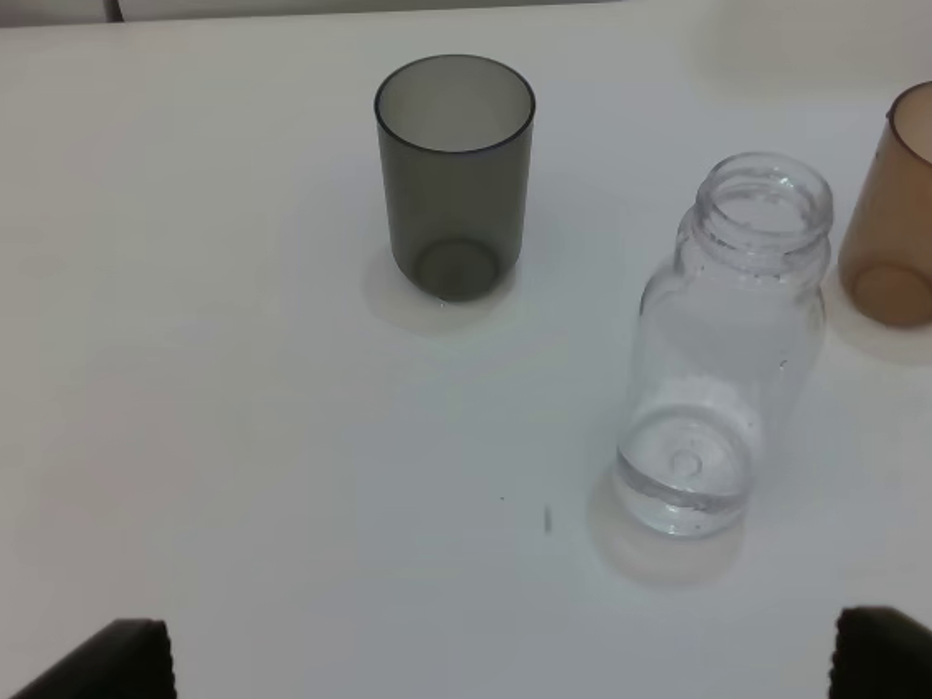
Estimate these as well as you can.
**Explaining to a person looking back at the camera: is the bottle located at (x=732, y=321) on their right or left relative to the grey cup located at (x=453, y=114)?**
left

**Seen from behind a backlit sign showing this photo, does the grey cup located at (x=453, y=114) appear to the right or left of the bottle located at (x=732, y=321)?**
right

